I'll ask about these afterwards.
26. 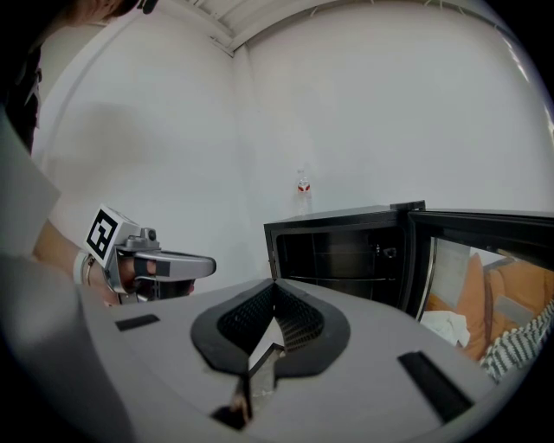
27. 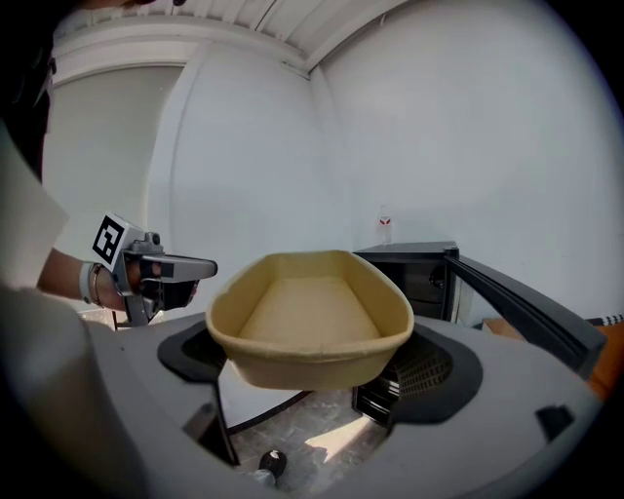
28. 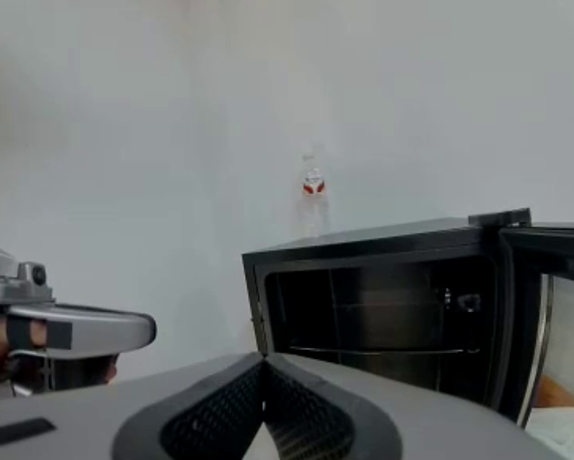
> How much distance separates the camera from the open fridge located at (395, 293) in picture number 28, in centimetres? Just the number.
56.6
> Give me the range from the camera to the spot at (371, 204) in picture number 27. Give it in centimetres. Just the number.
84.0
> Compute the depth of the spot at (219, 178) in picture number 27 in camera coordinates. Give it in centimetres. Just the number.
56.7
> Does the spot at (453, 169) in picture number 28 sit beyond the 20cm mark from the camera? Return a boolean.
true
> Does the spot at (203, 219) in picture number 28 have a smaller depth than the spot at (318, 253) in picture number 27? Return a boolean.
false
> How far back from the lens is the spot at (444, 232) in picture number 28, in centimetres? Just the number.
26.1
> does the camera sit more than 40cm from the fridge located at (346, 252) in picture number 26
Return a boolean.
true
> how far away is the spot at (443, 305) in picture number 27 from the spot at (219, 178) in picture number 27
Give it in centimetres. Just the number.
94.3
